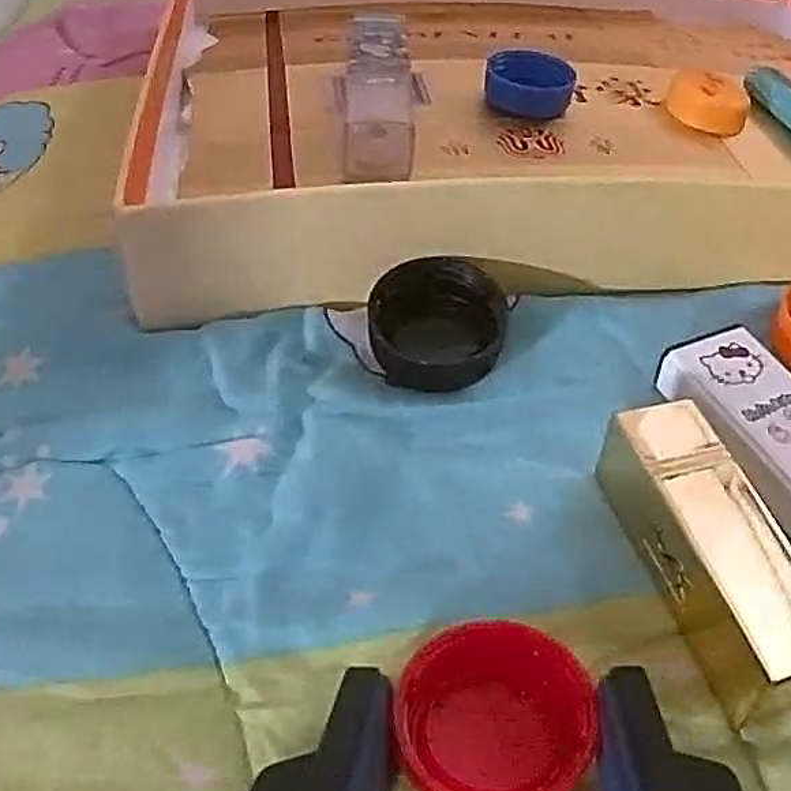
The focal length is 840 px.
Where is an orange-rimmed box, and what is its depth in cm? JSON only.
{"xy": [239, 214], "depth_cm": 16.1}
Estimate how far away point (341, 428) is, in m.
0.165
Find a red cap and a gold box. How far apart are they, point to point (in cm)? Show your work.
Red cap: at (497, 713), depth ≈ 12.4 cm
Gold box: at (748, 603), depth ≈ 12.9 cm
Gap in the image plane ≈ 4.3 cm
Depth gap = 12.9 - 12.4 = 0.5 cm
Straight-line distance = √(gap in the image plane² + depth gap²) = √(4.3² + 0.5²) = 4.3 cm
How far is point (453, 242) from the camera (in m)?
0.181
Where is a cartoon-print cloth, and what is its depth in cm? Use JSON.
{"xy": [66, 572], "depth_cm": 13.6}
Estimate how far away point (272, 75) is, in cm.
26.1
